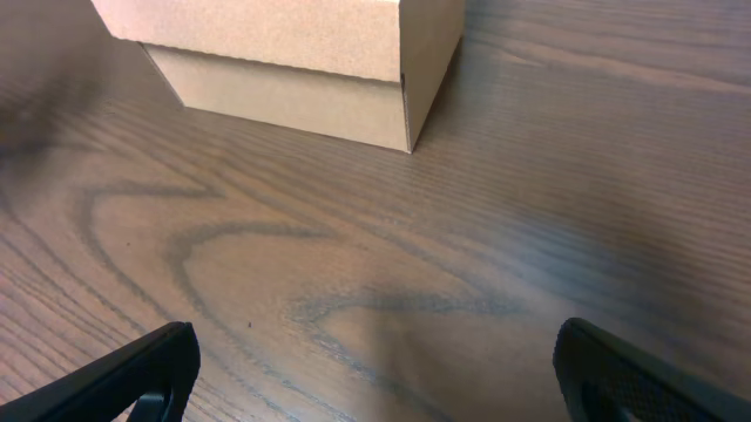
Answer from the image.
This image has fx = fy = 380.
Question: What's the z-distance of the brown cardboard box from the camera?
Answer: around 18.5 cm

